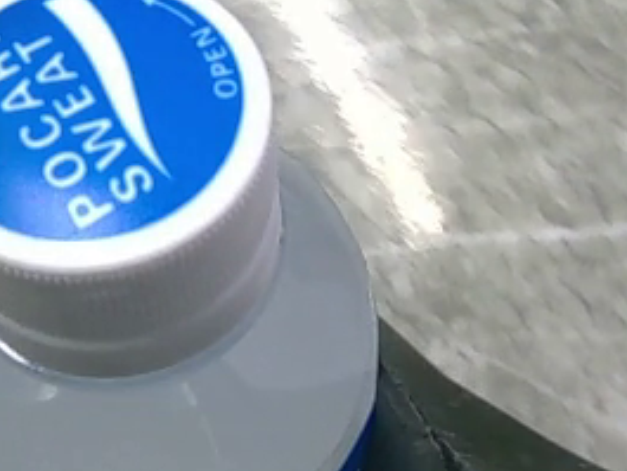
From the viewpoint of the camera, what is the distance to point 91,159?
0.07 metres

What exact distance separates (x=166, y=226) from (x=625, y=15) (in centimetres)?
30.6

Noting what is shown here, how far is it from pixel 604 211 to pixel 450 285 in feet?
0.18

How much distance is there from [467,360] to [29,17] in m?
0.26

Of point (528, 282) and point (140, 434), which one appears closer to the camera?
point (140, 434)

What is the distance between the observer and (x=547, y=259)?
323mm

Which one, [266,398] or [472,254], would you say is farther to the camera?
[472,254]

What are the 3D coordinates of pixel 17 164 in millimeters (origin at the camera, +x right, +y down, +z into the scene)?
(-22, -5, 67)

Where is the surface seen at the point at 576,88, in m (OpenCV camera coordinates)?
(0.090, -0.051, 0.334)

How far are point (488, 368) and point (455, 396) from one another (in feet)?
0.72

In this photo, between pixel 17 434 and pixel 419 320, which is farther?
pixel 419 320

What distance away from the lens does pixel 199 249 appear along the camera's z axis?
0.225ft

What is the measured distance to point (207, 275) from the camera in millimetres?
73

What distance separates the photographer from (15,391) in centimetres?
9.2

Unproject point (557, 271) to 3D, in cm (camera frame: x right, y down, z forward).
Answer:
(8.0, 1.1, 32.2)

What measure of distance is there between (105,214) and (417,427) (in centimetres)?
4.2

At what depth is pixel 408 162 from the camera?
33.4 centimetres

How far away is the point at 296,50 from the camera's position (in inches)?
13.62

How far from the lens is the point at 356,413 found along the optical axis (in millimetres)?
104

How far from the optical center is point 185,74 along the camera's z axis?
72mm

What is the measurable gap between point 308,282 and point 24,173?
4.2 cm
